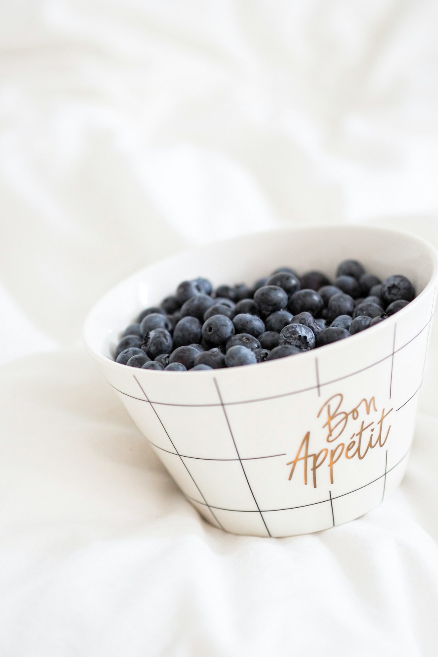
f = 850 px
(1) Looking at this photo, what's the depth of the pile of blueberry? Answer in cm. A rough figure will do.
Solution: 33
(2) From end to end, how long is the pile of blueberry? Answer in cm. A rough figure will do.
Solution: 12
